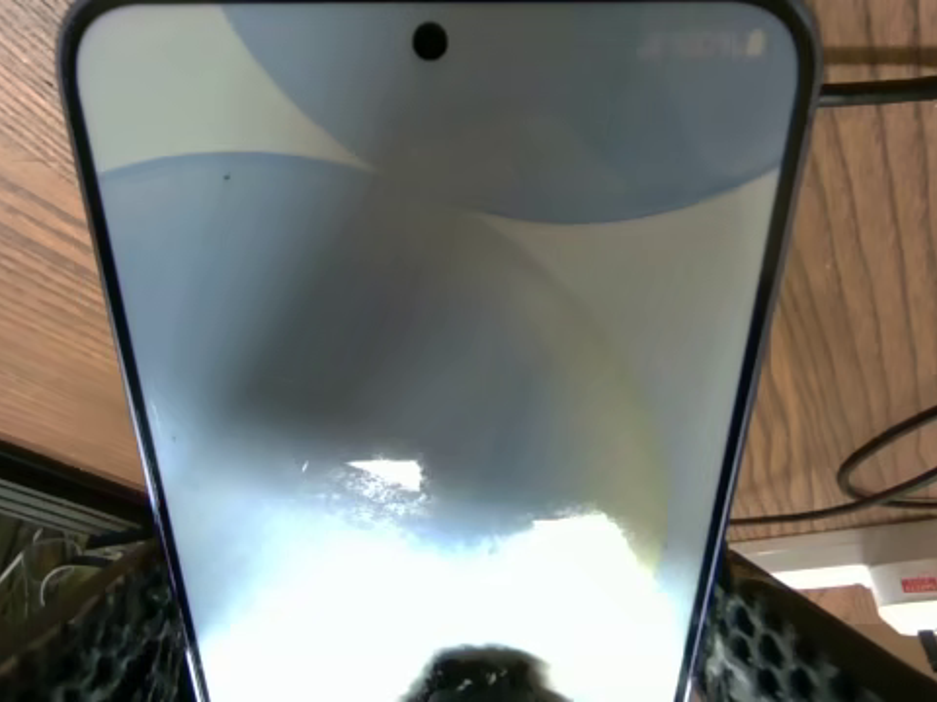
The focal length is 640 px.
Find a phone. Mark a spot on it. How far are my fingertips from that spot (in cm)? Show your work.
Where the fingertips would meet: at (444, 576), depth ≈ 9.5 cm
Phone: at (438, 201), depth ≈ 6.3 cm
Ahead = object depth - fingertip depth = 6.3 - 9.5 = -3.2 cm
Right of the fingertips ≈ 0.0 cm
Down from the fingertips ≈ -4.9 cm
Total distance = sqrt(ahead^2 + right^2 + down^2) = sqrt((-3.2)^2 + 0.0^2 + (-4.9)^2) = 5.9 cm
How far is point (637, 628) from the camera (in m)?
0.089
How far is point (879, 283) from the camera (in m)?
0.202
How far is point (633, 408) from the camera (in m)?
0.073
